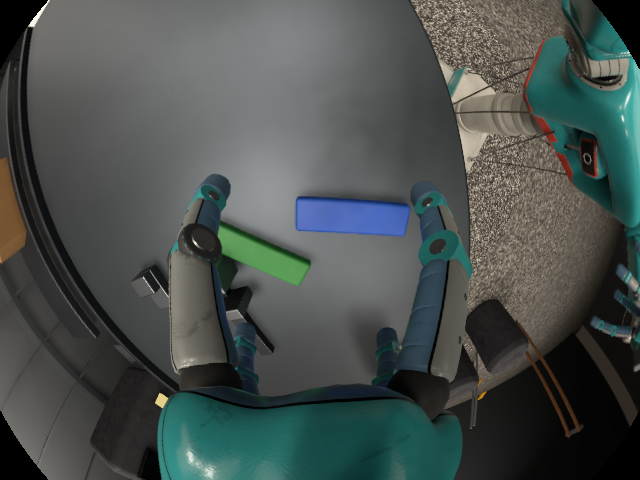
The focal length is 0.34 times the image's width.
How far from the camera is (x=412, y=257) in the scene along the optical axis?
318 mm

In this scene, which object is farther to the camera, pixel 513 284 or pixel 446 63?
pixel 513 284

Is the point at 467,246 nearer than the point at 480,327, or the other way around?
the point at 467,246

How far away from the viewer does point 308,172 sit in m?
0.265

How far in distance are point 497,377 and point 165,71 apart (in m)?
4.972

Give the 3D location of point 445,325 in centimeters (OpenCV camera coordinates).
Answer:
(2.9, 2.0, 4.3)

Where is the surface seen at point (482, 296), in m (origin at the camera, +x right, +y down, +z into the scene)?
(1.416, 0.492, 1.493)

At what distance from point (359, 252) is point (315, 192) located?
0.109 m

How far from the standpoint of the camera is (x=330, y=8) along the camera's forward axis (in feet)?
0.532

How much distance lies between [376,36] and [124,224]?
0.507 metres

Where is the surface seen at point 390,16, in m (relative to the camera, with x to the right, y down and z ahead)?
(0.090, -0.286, 0.163)

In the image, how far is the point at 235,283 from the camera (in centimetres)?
34.5

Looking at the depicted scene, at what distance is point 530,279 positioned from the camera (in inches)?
56.52

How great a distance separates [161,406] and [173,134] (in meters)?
1.892

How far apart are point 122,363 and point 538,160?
431.9 centimetres

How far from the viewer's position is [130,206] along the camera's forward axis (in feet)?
0.923

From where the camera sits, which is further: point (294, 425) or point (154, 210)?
point (154, 210)

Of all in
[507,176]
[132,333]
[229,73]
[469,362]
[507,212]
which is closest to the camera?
[229,73]

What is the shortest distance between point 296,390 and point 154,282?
0.473 m

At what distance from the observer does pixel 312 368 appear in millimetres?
459

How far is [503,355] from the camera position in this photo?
1.059 metres

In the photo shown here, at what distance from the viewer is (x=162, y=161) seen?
25.1cm

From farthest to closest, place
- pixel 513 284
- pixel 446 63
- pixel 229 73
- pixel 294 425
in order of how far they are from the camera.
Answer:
pixel 513 284 > pixel 446 63 > pixel 229 73 > pixel 294 425
